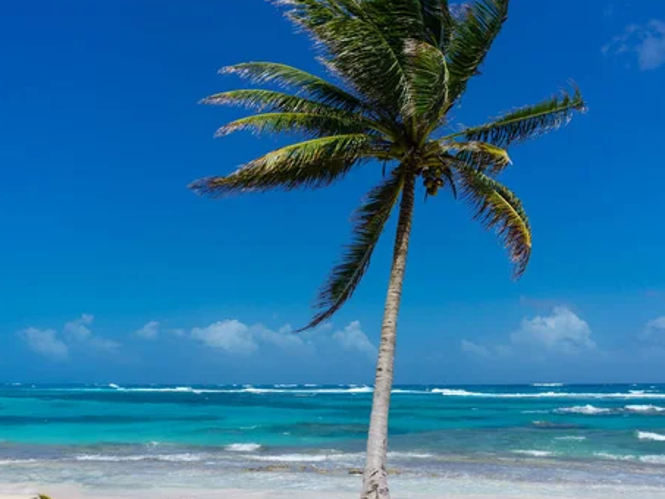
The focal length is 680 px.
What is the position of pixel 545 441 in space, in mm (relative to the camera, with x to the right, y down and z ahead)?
(8976, 8073, 28352)

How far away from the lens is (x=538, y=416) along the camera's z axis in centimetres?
4577

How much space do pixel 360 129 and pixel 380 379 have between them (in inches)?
141

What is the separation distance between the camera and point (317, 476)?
18648mm

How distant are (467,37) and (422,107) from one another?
1609 mm

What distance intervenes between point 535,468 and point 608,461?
359 centimetres

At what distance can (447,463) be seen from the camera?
70.4ft

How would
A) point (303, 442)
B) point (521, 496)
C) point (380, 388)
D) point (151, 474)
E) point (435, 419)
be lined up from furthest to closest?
point (435, 419) > point (303, 442) > point (151, 474) > point (521, 496) > point (380, 388)

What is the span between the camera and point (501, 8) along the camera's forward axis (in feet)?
29.9

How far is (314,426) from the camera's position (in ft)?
122

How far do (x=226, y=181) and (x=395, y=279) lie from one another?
2.69 m

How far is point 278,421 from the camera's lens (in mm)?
40994

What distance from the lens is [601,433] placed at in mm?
31871

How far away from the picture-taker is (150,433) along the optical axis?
32939 mm

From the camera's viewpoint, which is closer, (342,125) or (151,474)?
(342,125)

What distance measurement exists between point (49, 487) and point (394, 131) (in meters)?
12.7

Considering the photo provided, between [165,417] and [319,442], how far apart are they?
2104cm

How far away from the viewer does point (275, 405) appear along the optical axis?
63039 millimetres

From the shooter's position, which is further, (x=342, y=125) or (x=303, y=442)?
(x=303, y=442)

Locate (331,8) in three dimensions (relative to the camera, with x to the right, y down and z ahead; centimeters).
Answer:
(-2, -325, 923)

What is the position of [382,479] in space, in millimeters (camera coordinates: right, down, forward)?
(646, 2966, 8728)

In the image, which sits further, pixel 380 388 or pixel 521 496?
pixel 521 496

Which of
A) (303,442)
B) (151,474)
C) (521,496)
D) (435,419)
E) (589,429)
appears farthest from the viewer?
(435,419)
